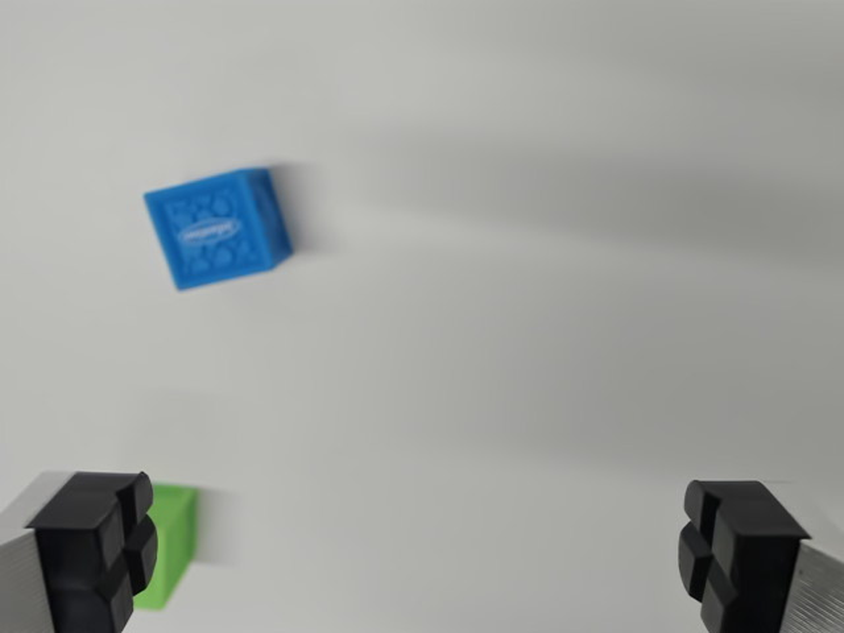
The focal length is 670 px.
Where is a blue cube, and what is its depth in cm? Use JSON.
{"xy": [218, 227], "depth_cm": 35.2}
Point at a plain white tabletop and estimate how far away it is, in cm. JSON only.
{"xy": [528, 343], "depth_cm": 41.5}
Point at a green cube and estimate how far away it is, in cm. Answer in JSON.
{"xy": [174, 547], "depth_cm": 41.3}
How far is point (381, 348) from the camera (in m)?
0.42
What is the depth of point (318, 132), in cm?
38.8
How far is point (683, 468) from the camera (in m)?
0.43
